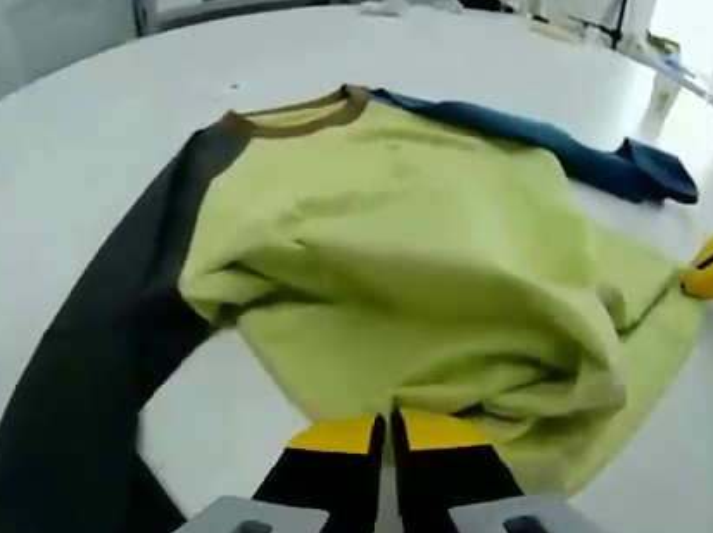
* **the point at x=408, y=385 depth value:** 128 mm.
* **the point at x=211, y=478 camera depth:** 112 mm.
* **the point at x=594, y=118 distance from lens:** 395 mm.
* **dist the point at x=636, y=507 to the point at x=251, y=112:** 383 mm.
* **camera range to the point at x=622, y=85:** 618 mm.
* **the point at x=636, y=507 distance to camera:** 96 mm.
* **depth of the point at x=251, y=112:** 299 mm.
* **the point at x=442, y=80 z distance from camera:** 413 mm.
